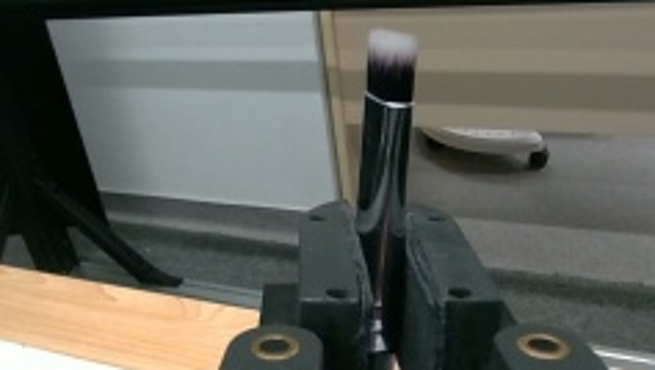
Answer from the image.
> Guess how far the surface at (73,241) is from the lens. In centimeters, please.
163.6
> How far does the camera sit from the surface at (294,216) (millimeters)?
1621
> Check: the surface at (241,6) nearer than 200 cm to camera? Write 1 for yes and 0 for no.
1
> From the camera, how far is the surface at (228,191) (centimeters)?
166.3
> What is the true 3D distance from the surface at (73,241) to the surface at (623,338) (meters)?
1.375
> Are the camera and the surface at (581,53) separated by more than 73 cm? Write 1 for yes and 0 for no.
1
